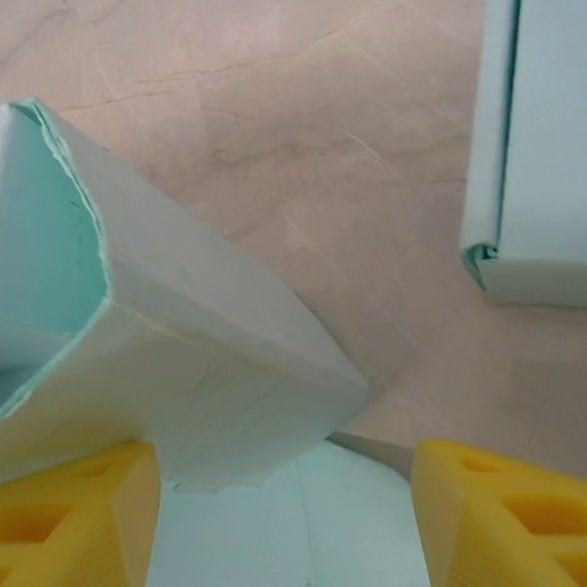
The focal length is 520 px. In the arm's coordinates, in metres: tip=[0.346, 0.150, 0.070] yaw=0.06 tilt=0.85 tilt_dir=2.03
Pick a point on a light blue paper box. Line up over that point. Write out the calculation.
Light blue paper box: at (53, 316)
Going straight down, the gripper lands at: (370, 454)
Error right in the image ≈ -0.023 m
Error up in the image ≈ 0.023 m
Image right, in the arm's axes = (cos(yaw), sin(yaw)) = (cos(0.06), sin(0.06)) = (0.998, 0.060)
Image up, in the arm's axes = (-sin(yaw), cos(yaw)) = (-0.060, 0.998)
Move = error right · image right + error up · image up = -0.023 · (0.998, 0.060) + 0.023 · (-0.060, 0.998) = (-0.024, 0.022) m
New position = tip + move = (0.346, 0.150) + (-0.024, 0.022) = (0.322, 0.172) m
Distance to move = √((-0.024)² + 0.022²) = 0.033 m
Lined up before moving (within 0.02 m)? 0.033 ≥ 0.02, so no
